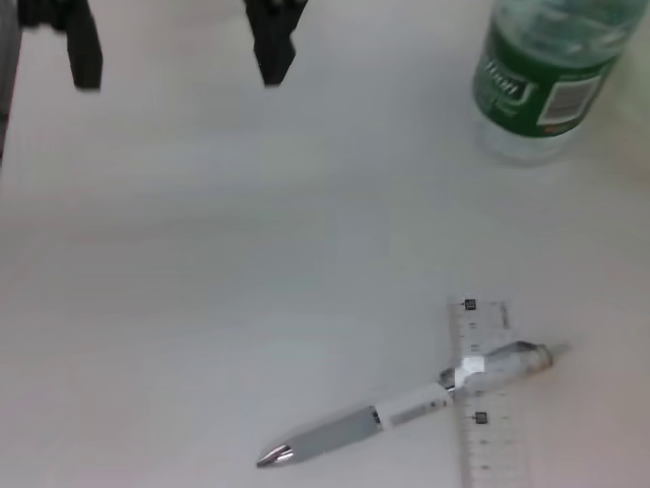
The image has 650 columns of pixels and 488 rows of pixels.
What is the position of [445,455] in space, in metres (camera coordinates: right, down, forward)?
(0.049, 0.091, 0.268)

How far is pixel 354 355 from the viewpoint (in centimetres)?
28.8

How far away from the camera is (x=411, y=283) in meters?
0.302

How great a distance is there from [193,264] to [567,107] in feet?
0.633

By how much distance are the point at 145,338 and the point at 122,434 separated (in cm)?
4.4

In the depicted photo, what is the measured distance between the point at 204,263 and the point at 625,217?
0.214m

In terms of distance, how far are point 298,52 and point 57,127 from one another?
143 mm

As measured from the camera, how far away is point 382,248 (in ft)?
1.019

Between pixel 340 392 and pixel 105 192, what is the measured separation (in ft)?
0.535

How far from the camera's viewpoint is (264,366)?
28.6cm

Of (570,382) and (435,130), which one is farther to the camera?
(435,130)

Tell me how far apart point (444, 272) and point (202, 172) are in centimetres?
13.9

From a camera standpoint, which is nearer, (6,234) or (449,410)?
(449,410)

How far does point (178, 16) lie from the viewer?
1.237 feet

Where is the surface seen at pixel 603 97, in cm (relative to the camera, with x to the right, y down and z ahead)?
(15.2, -8.3, 34.8)

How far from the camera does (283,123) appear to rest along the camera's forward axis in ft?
1.130

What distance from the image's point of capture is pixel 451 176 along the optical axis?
12.89 inches

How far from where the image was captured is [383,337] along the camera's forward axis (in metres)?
0.291

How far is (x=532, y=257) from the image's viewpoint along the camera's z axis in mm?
306

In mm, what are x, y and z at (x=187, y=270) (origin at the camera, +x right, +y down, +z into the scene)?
(-72, 13, 307)

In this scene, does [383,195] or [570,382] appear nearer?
[570,382]
